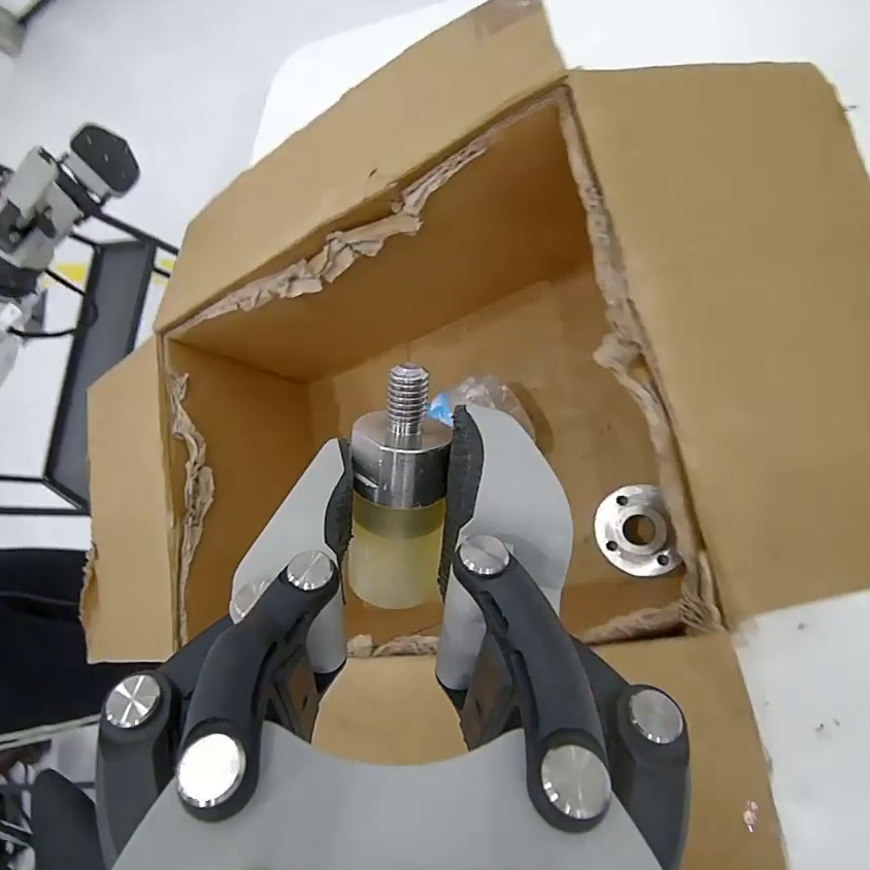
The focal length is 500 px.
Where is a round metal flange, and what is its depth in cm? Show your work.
Pixel: (639, 532)
Endpoints: (620, 488), (647, 578)
Size in pixels = sqrt((647 - 620)^2 + (578 - 488)^2) = 94 px
True size ≈ 5.9 cm
Distance from the camera = focal length * true size / size in pixels = 500 * 5.9 / 94 = 31.4 cm
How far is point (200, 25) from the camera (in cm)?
206.2
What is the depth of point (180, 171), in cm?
197.8
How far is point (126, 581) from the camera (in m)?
0.362
